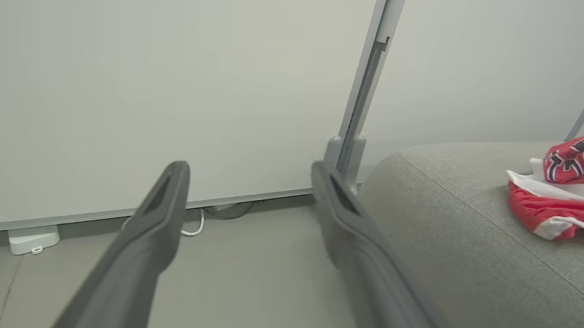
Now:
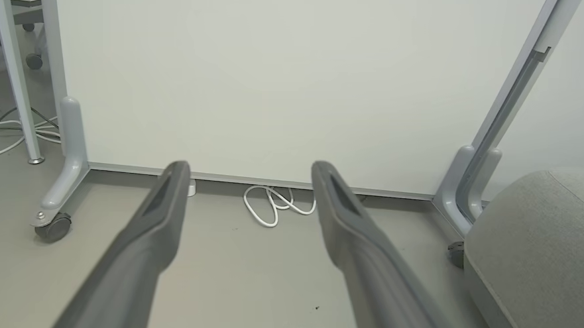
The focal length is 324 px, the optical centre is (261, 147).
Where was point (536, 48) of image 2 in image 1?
[378, 38]
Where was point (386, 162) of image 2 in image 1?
[265, 165]
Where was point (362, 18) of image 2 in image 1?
[208, 23]
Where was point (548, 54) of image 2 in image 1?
[388, 43]
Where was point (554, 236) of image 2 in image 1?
[412, 216]
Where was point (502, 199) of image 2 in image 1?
[367, 185]
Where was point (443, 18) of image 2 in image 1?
[289, 18]
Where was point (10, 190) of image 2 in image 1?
out of view
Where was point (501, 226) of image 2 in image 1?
[370, 213]
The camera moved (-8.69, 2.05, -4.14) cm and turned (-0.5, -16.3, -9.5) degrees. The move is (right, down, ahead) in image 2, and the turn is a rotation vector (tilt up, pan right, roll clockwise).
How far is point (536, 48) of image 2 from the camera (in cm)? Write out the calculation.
Match in image 1: (378, 38)
Lens distortion: too large to triangulate
Depth: about 67.9 cm
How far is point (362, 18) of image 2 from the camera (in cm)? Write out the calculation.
Match in image 1: (208, 23)
Lens distortion: small
With the camera's turn undone = (208, 23) rotated by (0.5, 16.3, 9.5) degrees = (322, 20)
Disparity in x = 322 - 362 = -40 px
Pixels from centre = 322 - 261 = 61 px
Depth = (focal length * move right - pixels from centre * move ahead) / disparity = (324 * (-8.69) - 61 * (-4.14)) / (-40) = (-2815.56 - (-252.54)) / (-40) = -2563.02 / (-40) = 64.1 cm
